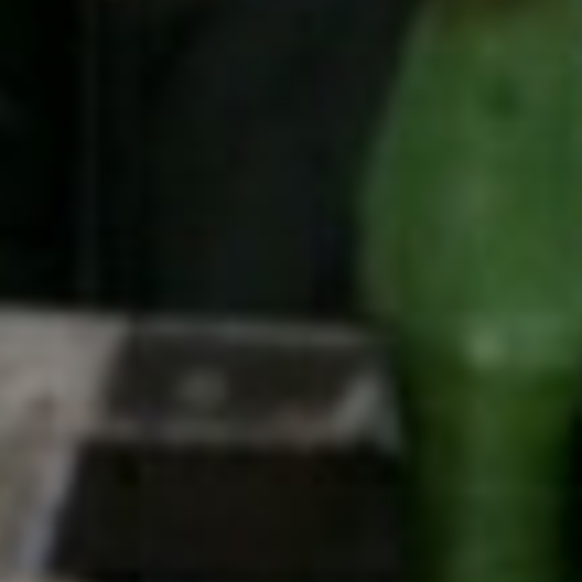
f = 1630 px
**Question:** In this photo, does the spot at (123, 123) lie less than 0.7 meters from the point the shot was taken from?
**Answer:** No.

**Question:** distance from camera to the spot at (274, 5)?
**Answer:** Somewhere near 1.144 meters.

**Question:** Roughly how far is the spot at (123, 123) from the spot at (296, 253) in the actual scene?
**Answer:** They're about 0.158 meters apart.

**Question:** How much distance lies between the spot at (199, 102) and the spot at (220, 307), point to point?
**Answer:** It comes to 0.146 meters.

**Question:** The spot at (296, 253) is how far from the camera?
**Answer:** It's roughly 1.126 meters from the lens.

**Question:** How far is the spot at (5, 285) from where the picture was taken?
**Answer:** 1.072 meters, roughly.

